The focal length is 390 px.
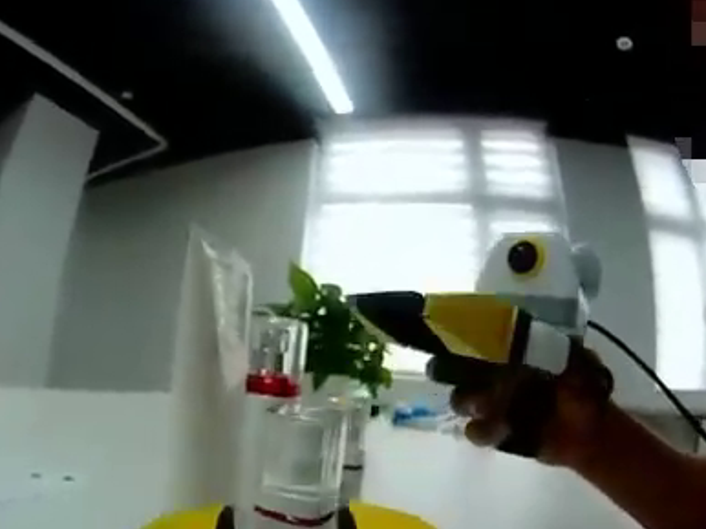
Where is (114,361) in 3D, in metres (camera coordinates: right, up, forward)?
(-1.966, -0.763, 2.704)

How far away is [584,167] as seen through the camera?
234.2cm

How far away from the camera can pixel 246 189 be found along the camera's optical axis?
2.883m

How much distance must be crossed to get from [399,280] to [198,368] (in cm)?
235.2

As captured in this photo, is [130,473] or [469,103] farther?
[469,103]

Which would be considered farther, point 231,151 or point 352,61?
point 231,151

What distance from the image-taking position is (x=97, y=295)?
2932 mm

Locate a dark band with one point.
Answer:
[293,511]

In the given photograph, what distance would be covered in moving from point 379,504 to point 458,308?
0.315 m

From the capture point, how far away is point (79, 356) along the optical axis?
2805 millimetres

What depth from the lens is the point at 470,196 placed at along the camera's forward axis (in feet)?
8.278

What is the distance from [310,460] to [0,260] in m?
2.654

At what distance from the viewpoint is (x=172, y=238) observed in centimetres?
290.2

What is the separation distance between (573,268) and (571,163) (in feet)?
8.771

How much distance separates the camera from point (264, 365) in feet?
0.750

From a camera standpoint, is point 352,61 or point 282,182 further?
point 282,182

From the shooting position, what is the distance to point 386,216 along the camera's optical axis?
2607 mm

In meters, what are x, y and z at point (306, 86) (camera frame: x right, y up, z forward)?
(-0.282, 1.297, 2.605)
